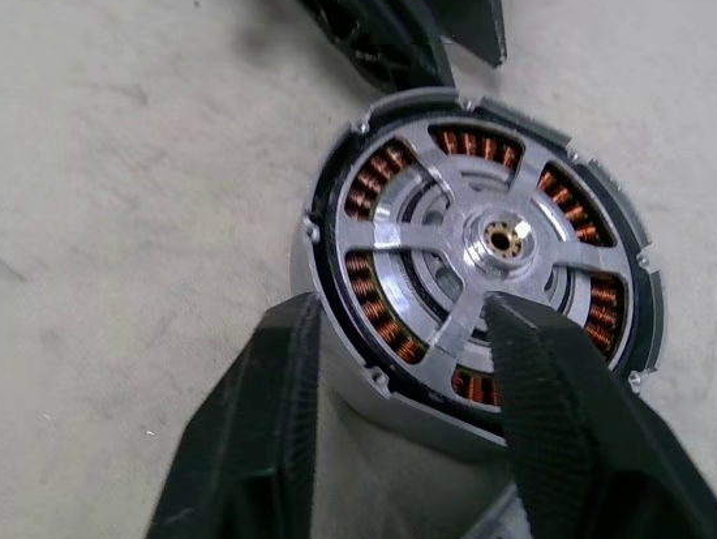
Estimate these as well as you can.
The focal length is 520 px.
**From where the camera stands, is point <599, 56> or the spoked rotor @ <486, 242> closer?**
the spoked rotor @ <486, 242>

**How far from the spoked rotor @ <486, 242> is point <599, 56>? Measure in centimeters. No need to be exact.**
around 14 centimeters

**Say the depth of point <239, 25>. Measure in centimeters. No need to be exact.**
around 17 centimeters

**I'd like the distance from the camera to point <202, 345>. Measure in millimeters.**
around 124 millimeters

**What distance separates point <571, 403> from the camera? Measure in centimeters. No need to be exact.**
around 7 centimeters

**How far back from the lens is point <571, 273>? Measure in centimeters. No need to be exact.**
around 13 centimeters

